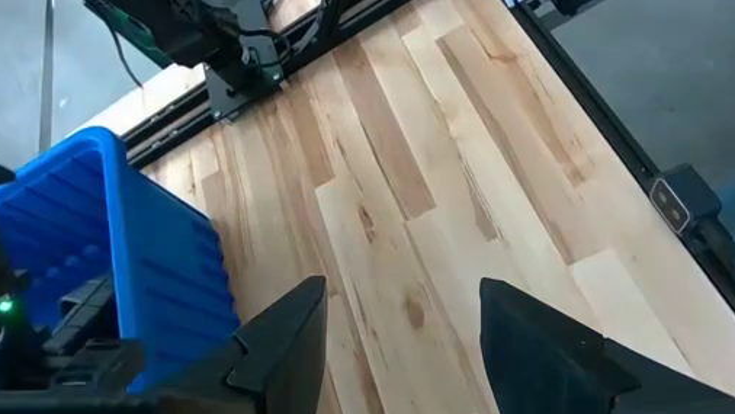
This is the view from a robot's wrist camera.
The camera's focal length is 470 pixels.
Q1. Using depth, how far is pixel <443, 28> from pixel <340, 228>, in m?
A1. They're about 0.301 metres apart.

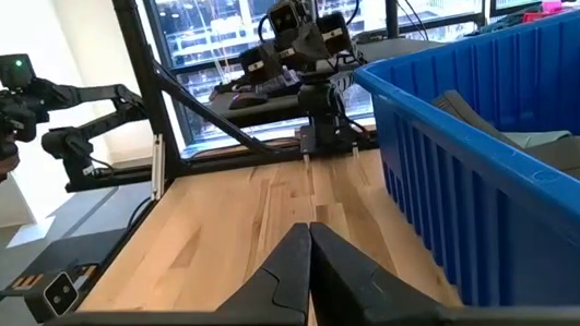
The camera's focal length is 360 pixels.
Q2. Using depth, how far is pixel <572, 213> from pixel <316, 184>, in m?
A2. They're about 0.520 metres apart.

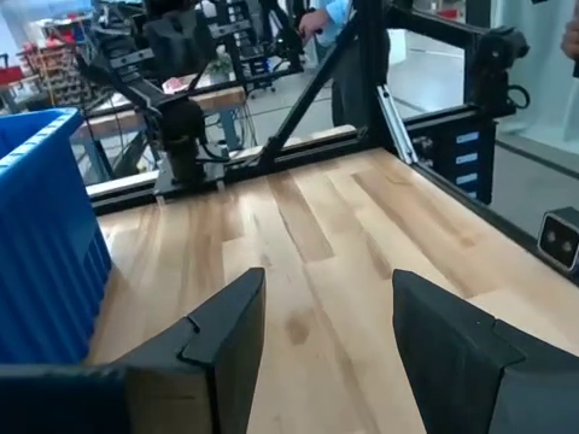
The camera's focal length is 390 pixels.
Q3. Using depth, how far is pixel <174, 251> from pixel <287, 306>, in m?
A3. They're about 0.222 metres apart.

